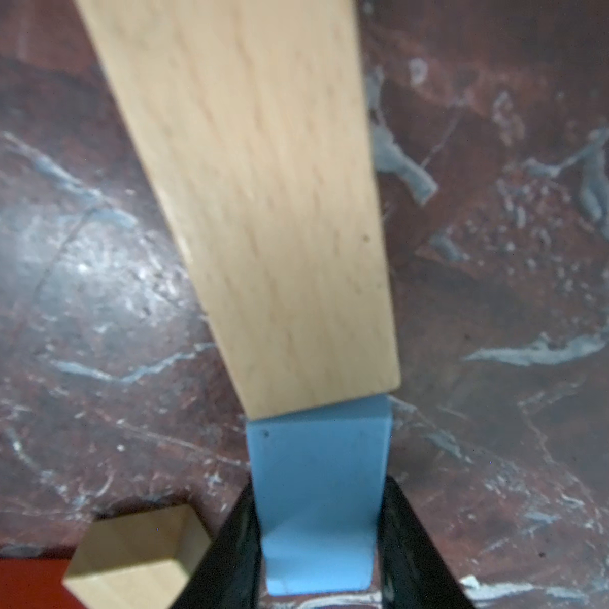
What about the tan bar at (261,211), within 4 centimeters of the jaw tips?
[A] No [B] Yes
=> [A]
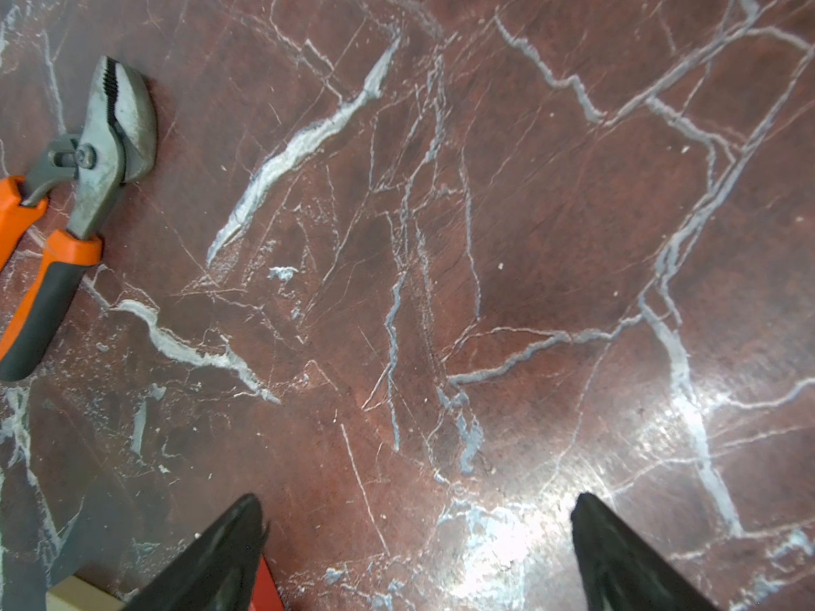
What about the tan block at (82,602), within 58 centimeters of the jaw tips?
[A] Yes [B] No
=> [A]
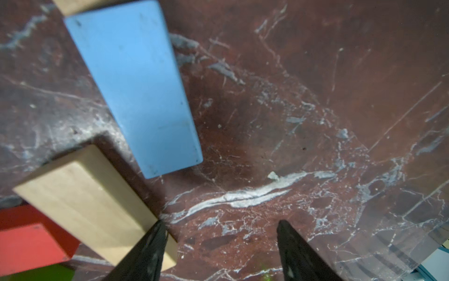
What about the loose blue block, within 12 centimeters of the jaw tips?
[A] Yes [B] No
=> [A]
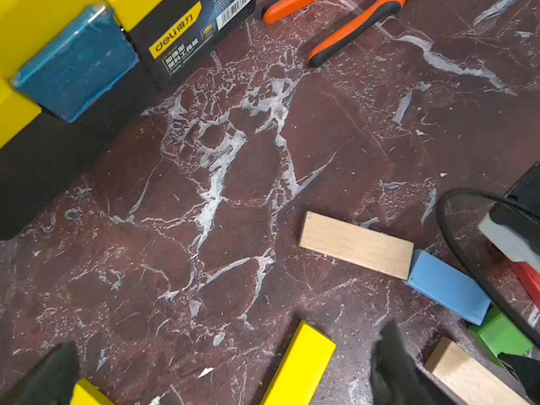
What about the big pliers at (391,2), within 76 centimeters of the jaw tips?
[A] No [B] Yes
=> [B]
